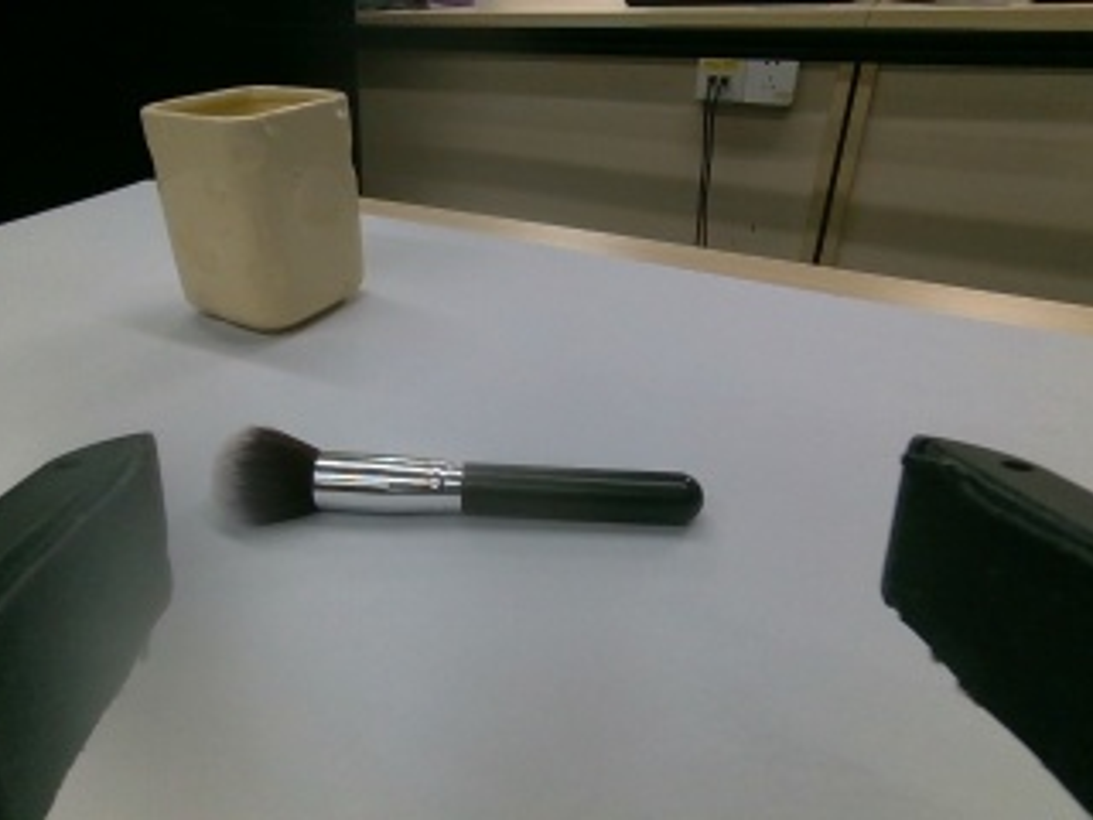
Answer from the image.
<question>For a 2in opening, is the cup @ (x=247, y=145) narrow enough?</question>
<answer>no</answer>
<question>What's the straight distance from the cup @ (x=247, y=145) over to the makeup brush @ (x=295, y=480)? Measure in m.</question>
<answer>approx. 0.170m</answer>
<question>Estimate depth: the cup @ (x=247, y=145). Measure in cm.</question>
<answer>approx. 33.3cm</answer>
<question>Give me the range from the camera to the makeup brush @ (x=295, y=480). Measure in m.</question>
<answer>approx. 0.251m</answer>
